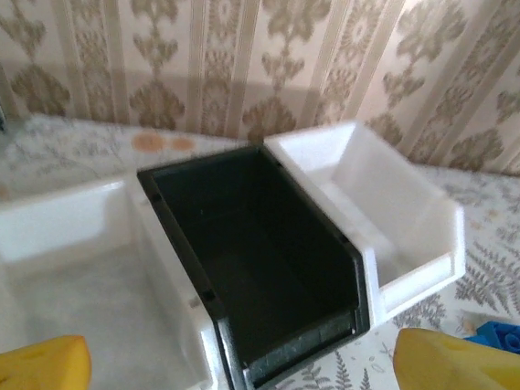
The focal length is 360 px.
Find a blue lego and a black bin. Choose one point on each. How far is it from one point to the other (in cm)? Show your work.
Blue lego: pixel (500, 335), depth ≈ 29.6 cm
Black bin: pixel (274, 273), depth ≈ 32.8 cm
Gap across the image ≈ 19.2 cm
Depth gap = 32.8 - 29.6 = 3.2 cm
Total distance = √(gap across the image² + depth gap²) = √(19.2² + 3.2²) = 19.5 cm
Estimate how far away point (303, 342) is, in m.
0.248
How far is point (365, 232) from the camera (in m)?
0.376
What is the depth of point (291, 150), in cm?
34.9
